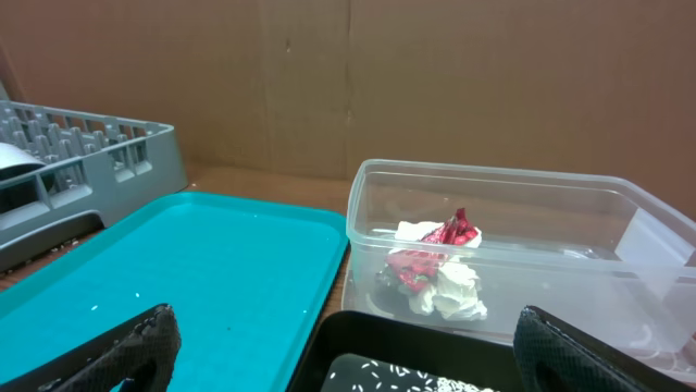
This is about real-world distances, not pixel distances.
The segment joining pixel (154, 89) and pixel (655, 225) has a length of 78.4 cm.
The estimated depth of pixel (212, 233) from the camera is 46.6 cm.
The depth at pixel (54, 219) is 42.1 cm.
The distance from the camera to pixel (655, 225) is 35.2 cm.
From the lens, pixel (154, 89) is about 67.2 cm away.
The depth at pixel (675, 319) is 28.7 cm.
